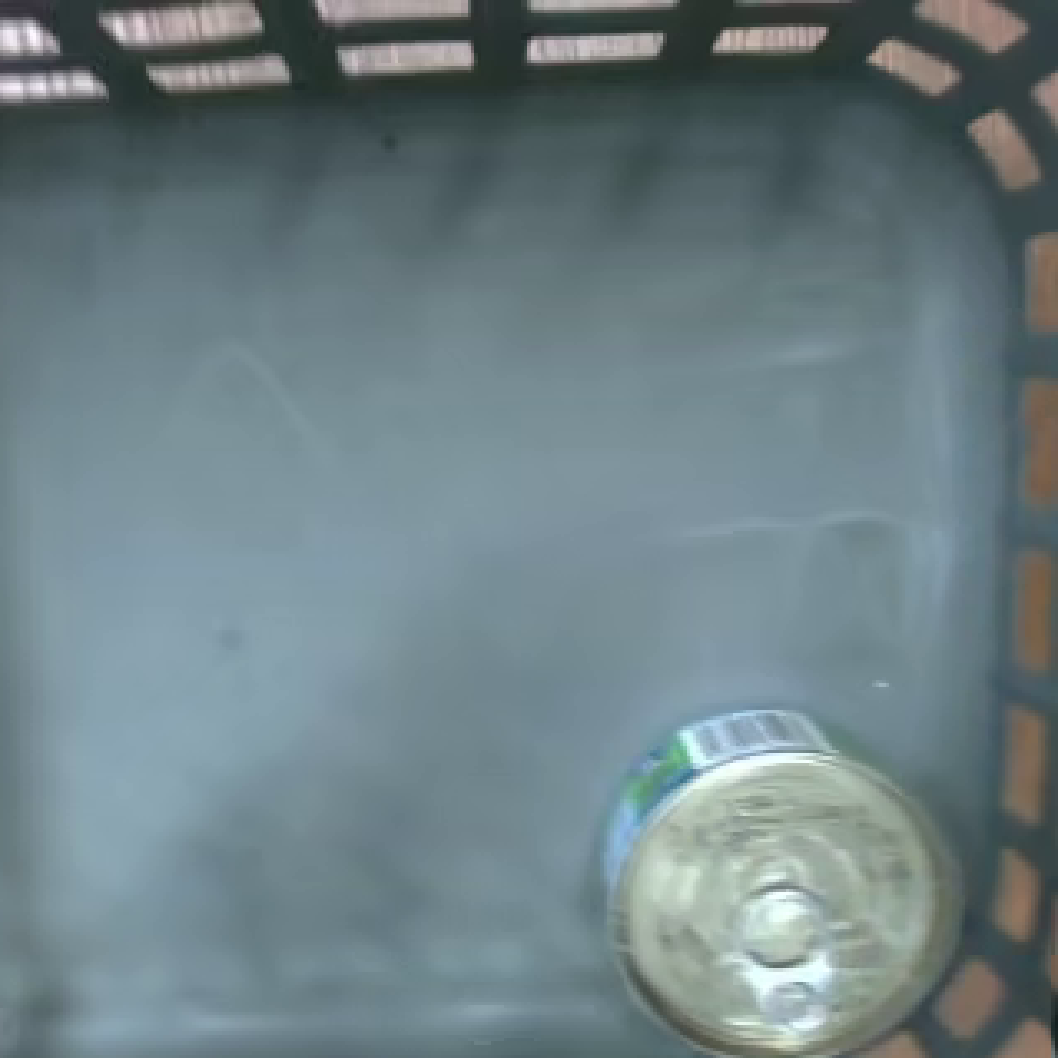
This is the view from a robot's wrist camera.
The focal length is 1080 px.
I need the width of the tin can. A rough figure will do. 82 mm
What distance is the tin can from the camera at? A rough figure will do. 237 mm
